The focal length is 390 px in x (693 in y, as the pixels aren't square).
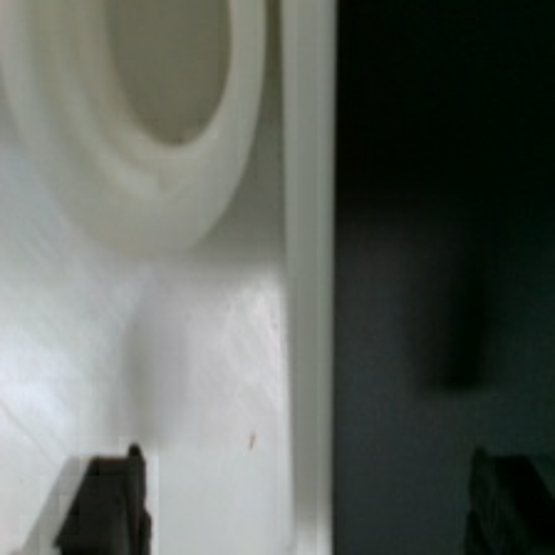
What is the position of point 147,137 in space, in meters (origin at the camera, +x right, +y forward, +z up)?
(-0.029, 0.084, 0.016)

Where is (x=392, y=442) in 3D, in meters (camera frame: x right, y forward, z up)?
(0.030, 0.104, -0.025)

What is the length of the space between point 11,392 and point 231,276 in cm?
5.9

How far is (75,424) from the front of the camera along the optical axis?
102mm

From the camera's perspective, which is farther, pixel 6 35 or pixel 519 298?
pixel 519 298

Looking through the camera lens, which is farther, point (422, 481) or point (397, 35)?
point (422, 481)

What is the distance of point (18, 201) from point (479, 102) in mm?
103

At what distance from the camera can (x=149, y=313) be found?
95mm

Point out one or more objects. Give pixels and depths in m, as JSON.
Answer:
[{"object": "round socket", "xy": [125, 100], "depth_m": 0.083}]

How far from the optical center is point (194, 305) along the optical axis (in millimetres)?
94

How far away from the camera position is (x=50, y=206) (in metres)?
0.09

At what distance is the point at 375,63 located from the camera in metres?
0.08

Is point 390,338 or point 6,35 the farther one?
point 390,338

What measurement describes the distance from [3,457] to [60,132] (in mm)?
58

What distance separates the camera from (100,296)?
9.4 centimetres

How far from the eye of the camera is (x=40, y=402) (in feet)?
0.33

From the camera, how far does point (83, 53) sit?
0.253 feet
